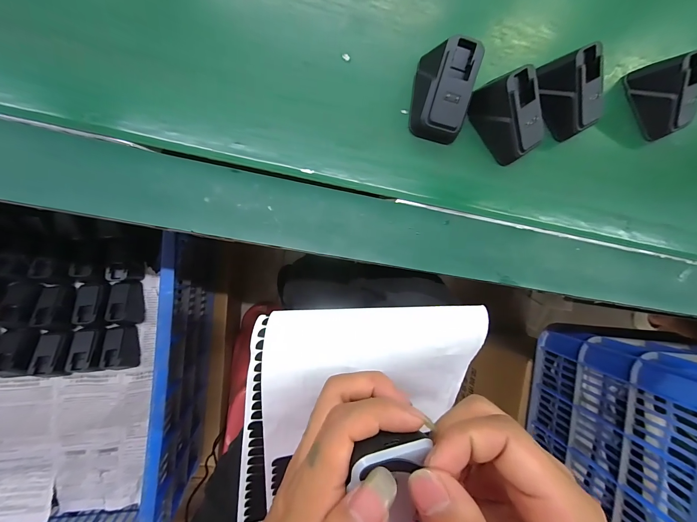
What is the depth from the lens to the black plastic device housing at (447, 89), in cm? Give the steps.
Edge pixels: (459, 36), (428, 140)
Real size parallel to the image plane ≈ 8.6 cm
Size in pixels = √((459 − 428)² + (140 − 36)²) = 109 px
Focal length ≈ 300 px
Depth = focal length × real size / size in pixels = 300 × 8.6 / 109 = 23.7 cm
